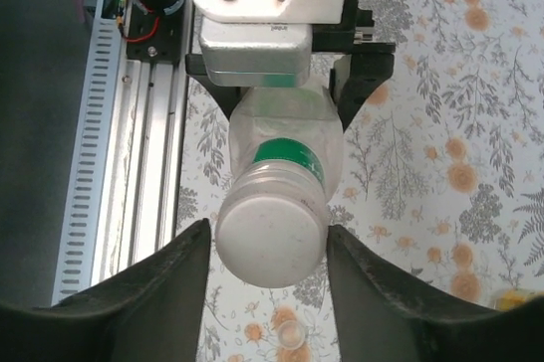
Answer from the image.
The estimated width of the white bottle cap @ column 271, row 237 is 4 cm.
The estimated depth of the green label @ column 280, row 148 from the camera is 17 cm.
